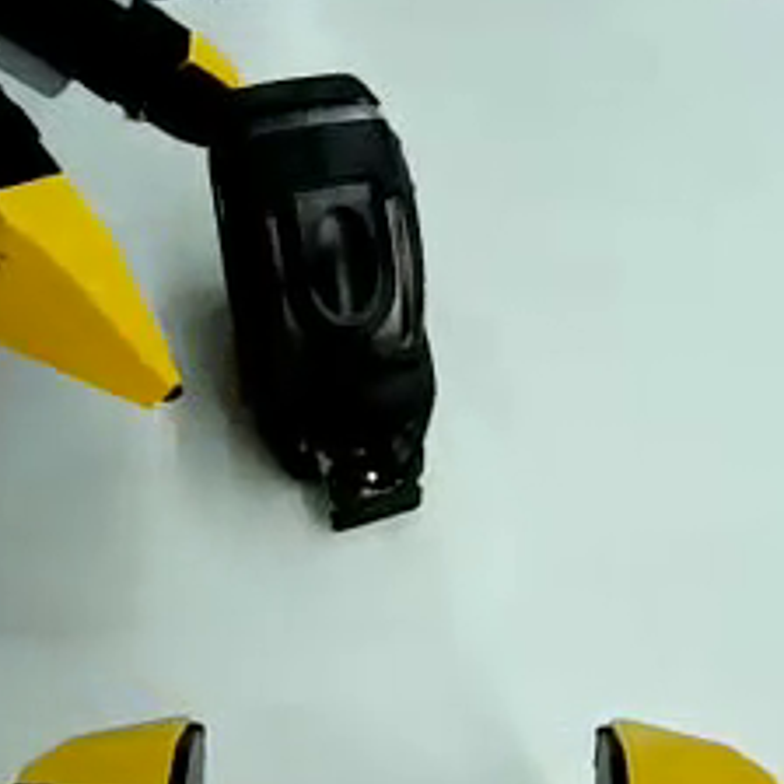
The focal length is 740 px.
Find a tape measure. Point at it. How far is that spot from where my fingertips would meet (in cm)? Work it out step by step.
Where the fingertips would meet: pixel (423, 699), depth ≈ 12.5 cm
Tape measure: pixel (327, 295), depth ≈ 16.3 cm
Forward = object depth − fingertip depth = 16.3 − 12.5 = 3.8 cm
Right of the fingertips ≈ -2.1 cm
Down from the fingertips ≈ -7.6 cm
Total distance = √(forward² + right² + down²) = √(3.8² + (-2.1)² + (-7.6)²) = 8.8 cm
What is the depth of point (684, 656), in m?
0.16
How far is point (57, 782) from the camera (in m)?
0.08
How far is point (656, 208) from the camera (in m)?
0.30
